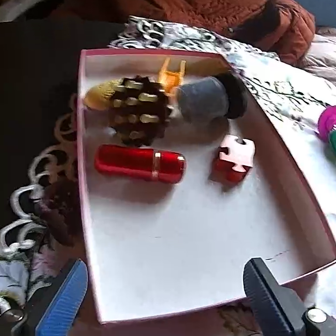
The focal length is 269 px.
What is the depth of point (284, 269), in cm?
20.1
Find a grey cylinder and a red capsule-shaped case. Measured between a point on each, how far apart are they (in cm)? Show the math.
Grey cylinder: at (206, 98), depth ≈ 25.1 cm
Red capsule-shaped case: at (139, 163), depth ≈ 21.0 cm
Gap across the image ≈ 9.2 cm
Depth gap = 25.1 − 21.0 = 4.1 cm
Distance = √(gap across the image² + depth gap²) = √(9.2² + 4.1²) = 10.1 cm
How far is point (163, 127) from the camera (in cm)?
22.6
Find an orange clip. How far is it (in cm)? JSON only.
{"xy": [172, 74], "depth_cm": 28.2}
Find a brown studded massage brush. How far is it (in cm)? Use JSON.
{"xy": [139, 111], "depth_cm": 21.5}
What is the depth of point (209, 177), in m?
0.242
